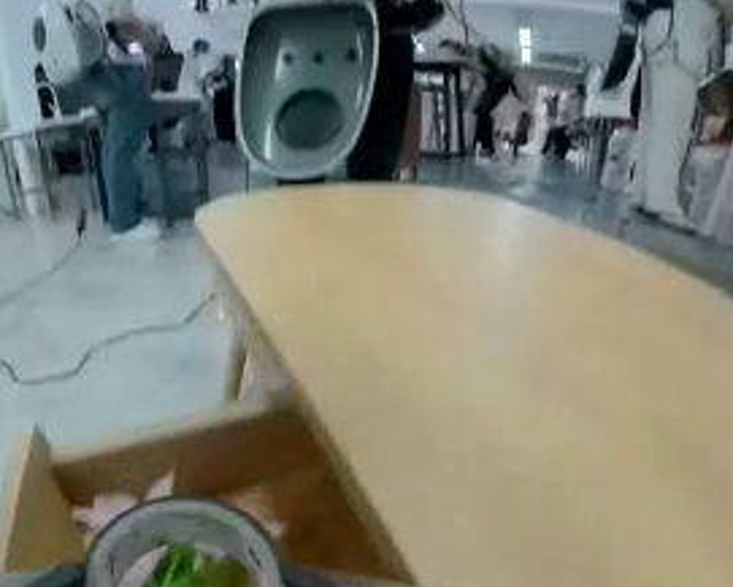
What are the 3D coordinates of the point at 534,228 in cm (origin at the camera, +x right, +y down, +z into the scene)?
(20.8, -8.1, 54.4)

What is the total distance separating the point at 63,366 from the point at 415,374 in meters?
1.054

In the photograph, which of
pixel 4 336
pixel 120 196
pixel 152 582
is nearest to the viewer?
pixel 152 582

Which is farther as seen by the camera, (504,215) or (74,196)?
(74,196)

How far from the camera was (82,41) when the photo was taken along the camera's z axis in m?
1.472

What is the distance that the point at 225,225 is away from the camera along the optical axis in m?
0.456

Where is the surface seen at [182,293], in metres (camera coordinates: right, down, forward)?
(-0.642, -0.014, 1.374)

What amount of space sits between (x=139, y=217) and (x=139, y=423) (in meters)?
1.695

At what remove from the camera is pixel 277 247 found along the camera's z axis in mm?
387

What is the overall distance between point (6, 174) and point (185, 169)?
1930 millimetres

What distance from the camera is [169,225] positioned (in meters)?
2.259

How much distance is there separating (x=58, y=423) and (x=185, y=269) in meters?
1.031

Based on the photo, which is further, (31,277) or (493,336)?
(31,277)

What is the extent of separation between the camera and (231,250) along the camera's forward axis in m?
0.370

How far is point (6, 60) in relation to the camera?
238.0 cm

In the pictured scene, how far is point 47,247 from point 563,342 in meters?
2.524

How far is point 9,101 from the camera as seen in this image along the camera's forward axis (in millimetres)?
2483

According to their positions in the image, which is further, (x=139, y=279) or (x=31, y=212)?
(x=31, y=212)

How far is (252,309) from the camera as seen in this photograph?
0.842ft

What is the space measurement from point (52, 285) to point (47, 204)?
219.8cm

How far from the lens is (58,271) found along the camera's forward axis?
151.5 centimetres

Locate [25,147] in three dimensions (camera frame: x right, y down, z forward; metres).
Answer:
(-2.728, -1.433, 2.648)

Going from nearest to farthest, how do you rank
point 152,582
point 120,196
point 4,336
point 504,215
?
point 152,582 → point 504,215 → point 4,336 → point 120,196
